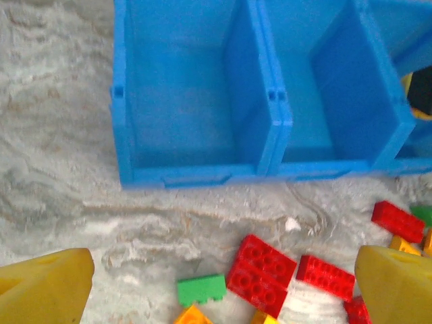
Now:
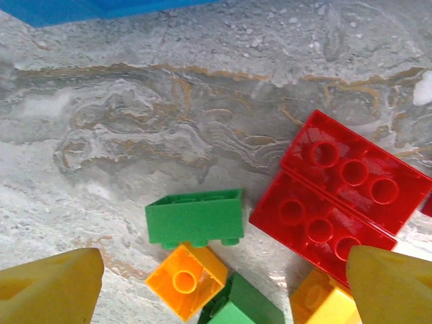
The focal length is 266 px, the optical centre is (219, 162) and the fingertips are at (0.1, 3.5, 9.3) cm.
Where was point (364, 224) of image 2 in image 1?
[274, 285]
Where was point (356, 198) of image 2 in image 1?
[270, 273]
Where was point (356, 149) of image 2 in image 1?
[267, 250]
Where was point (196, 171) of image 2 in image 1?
[192, 265]
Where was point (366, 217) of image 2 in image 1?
[275, 281]
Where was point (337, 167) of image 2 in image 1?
[261, 259]
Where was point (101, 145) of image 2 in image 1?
[136, 251]
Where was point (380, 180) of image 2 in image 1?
[278, 264]
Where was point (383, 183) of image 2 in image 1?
[279, 265]
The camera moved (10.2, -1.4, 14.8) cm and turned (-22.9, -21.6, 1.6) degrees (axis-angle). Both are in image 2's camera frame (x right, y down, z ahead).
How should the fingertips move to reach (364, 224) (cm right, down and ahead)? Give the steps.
Same point in image 1: (274, 285)
Lens distortion: small
Corrected for the turn = (274, 285) rotated by (22.9, 21.6, -1.6) degrees = (384, 176)
Shift in y = 176 - 224 = -48 px
Pixels from centre = 176 - 162 = 14 px
Depth = (focal length * move down - pixels from centre * move ahead) / shift = (266 * (-1.4) - 14 * 14.8) / (-48) = (-372.4 - 207.2) / (-48) = -579.6 / (-48) = 12.1 cm
Right of the camera = (x - centre x) * depth / focal length = (364 - 219) * 12.1 / 266 = 6.6 cm
Down from the camera = (y - centre y) * depth / focal length = (224 - 162) * 12.1 / 266 = 2.8 cm
Offset = (right, down, depth) - fingertips = (6.6, 2.8, 12.1) - (0.1, 3.5, 9.3) = (6.5, -0.7, 2.8) cm
If I closed now, would that point be between the fingertips? no
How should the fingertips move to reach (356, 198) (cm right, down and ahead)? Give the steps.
Same point in image 1: (270, 273)
Lens distortion: small, but there's too little parallax to triangulate reliably
Estimated depth: about 13.1 cm
Right of the camera = (x - centre x) * depth / focal length = (356 - 219) * 13.1 / 266 = 6.7 cm
Down from the camera = (y - centre y) * depth / focal length = (198 - 162) * 13.1 / 266 = 1.8 cm
Offset = (right, down, depth) - fingertips = (6.7, 1.8, 13.1) - (0.1, 3.5, 9.3) = (6.6, -1.7, 3.8) cm
If I closed now, would that point be between the fingertips? no
